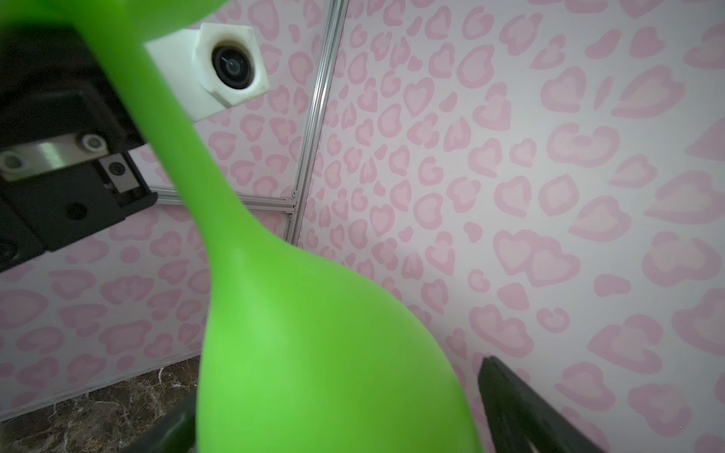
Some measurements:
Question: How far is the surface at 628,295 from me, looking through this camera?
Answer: 34.2 centimeters.

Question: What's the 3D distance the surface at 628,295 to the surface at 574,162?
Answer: 18.7 centimeters.

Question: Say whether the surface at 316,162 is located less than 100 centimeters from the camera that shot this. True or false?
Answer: True.

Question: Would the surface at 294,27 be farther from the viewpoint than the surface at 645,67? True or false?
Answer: True.

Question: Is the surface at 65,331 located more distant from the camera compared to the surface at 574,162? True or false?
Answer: True.

